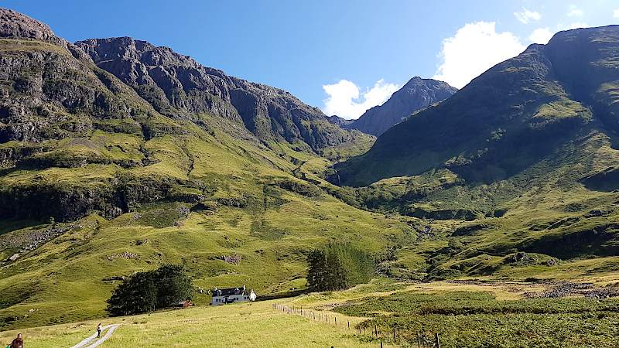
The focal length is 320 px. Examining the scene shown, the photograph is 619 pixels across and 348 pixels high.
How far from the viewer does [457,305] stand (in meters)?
62.6

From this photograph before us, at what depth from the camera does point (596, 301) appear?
53562 millimetres

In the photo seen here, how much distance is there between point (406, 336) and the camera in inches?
1511

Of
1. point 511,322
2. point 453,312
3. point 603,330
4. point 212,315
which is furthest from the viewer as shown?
point 212,315

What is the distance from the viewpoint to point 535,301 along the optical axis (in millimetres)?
62031

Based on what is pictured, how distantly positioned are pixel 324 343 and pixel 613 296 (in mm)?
60857

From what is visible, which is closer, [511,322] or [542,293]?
[511,322]

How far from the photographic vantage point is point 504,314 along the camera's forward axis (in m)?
50.2

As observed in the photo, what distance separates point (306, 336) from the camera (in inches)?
1596

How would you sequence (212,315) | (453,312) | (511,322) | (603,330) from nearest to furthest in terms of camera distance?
1. (603,330)
2. (511,322)
3. (453,312)
4. (212,315)

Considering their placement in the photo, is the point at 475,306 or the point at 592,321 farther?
the point at 475,306

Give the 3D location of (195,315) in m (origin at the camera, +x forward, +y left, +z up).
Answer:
(78.94, 28.20, -34.89)

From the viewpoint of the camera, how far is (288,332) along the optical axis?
43812 mm

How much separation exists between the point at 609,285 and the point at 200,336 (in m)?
96.1

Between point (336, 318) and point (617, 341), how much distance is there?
38282mm

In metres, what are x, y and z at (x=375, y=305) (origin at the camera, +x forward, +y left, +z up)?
(73.25, -15.17, -30.07)

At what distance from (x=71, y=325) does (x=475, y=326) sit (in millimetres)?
86660

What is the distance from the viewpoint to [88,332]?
50.0 m

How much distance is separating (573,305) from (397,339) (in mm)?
36977

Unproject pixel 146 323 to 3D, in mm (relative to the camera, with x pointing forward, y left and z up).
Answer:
(62156, 31686, -29127)

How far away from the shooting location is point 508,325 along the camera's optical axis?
39.8 m

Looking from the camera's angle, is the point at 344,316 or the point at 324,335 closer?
the point at 324,335

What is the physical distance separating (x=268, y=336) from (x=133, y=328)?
27.1 metres
